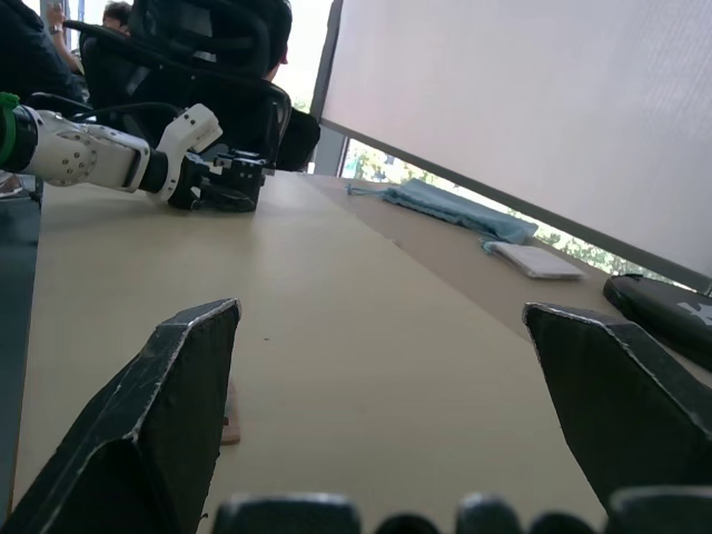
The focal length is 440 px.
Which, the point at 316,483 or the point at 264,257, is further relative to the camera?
the point at 264,257

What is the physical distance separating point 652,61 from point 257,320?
86.1 cm

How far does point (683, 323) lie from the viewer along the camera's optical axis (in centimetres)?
47.7

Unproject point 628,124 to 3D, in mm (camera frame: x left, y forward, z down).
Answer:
(-509, 814, -275)

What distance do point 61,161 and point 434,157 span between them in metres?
0.932

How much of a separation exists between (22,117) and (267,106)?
651 millimetres

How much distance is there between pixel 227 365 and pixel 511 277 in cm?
52.8

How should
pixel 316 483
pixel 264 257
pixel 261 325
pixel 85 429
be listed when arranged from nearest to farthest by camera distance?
pixel 85 429 → pixel 316 483 → pixel 261 325 → pixel 264 257

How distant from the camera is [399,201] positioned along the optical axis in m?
0.784

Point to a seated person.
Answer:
(117, 16)

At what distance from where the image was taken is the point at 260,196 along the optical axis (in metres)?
0.648

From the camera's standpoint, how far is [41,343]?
256 millimetres

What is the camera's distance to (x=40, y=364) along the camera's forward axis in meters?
0.240

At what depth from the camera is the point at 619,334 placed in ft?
0.241

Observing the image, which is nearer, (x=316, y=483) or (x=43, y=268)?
(x=316, y=483)

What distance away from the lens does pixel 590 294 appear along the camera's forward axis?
22.99 inches

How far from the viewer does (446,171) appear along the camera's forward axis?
3.672 ft

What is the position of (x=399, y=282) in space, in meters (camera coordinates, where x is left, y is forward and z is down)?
(-0.044, 0.461, 0.014)
